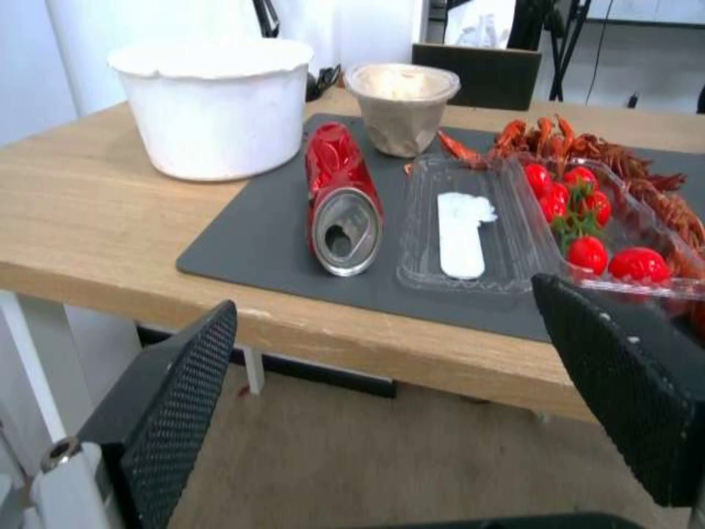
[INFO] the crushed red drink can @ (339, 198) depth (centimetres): 26.2
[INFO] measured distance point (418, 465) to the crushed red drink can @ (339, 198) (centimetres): 90.8
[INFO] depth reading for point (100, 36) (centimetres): 88.2
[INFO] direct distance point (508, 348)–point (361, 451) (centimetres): 89.0
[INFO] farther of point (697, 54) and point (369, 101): point (697, 54)
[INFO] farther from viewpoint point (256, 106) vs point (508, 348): point (256, 106)
